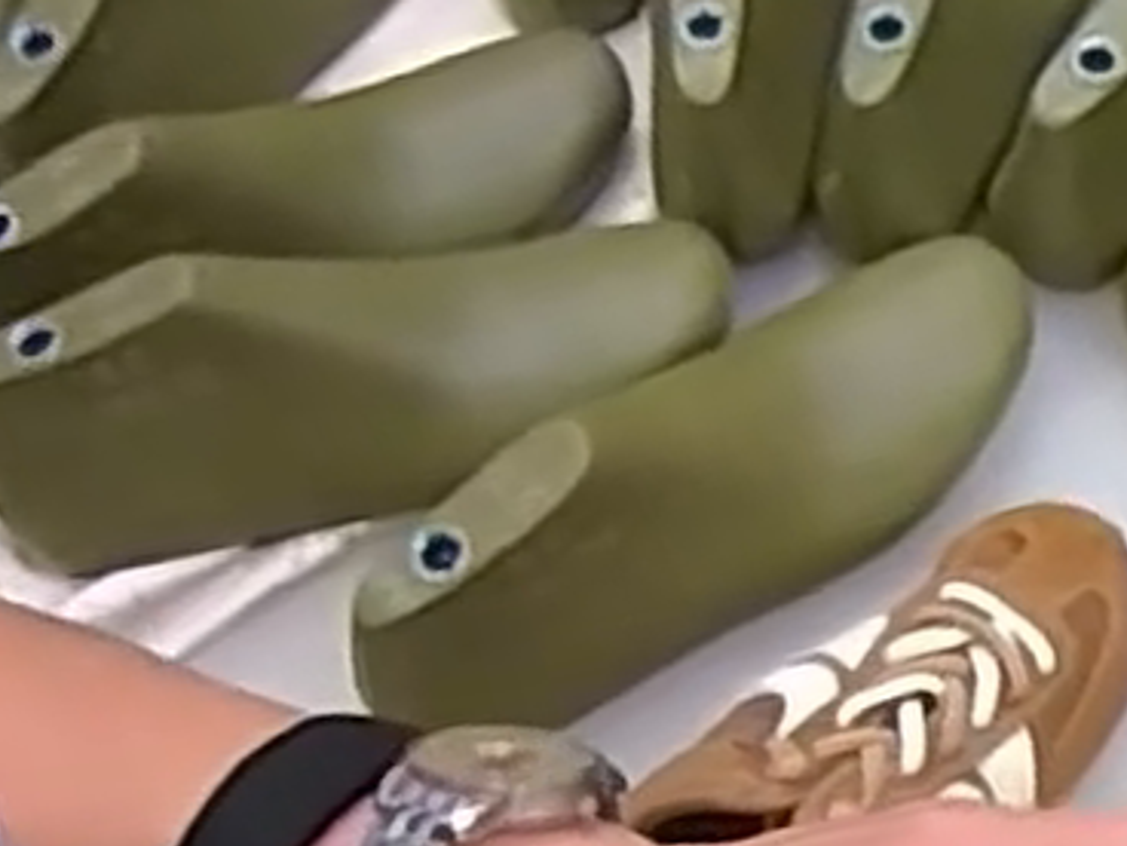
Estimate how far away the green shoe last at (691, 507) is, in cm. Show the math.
Edges: (355, 685), (1030, 312)
Actual size ≈ 22.1 cm
Size in the image = √((1030 − 355)² + (685 − 312)²) = 771 px
Focal length ≈ 2230 px
Depth = focal length × actual size ÷ size in the image = 2230 × 22.1 ÷ 771 = 63.9 cm
